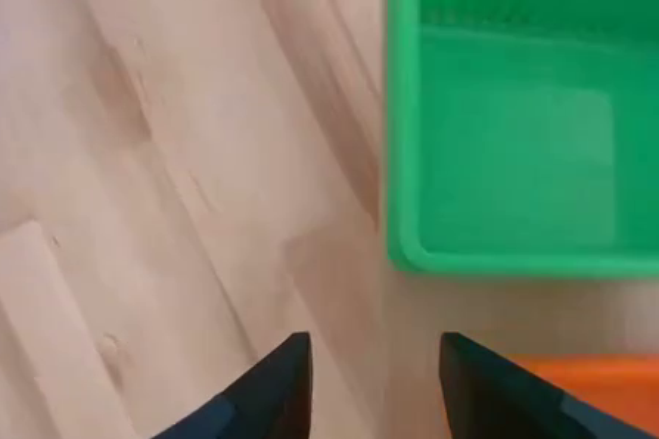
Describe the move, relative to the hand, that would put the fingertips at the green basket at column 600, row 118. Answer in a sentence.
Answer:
The three-part move needed to put the fingertips on the green basket is 104 mm to the right, 44 mm up and 120 mm forward.
